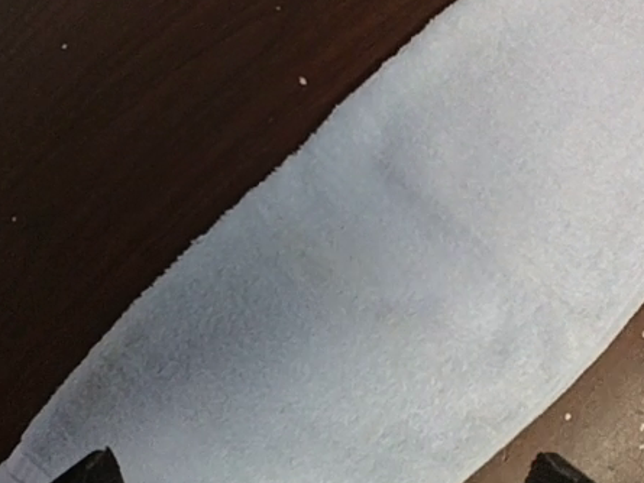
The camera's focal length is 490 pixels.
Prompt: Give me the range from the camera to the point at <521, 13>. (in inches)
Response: 8.9 inches.

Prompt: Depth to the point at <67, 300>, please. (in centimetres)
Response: 25.2 centimetres.

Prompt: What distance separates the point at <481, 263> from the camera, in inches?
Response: 8.2 inches.

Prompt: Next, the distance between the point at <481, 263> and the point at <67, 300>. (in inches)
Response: 8.7 inches.

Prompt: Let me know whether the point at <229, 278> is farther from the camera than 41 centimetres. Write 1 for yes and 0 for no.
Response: 0

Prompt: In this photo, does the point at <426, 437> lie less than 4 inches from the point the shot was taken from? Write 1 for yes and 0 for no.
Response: 0

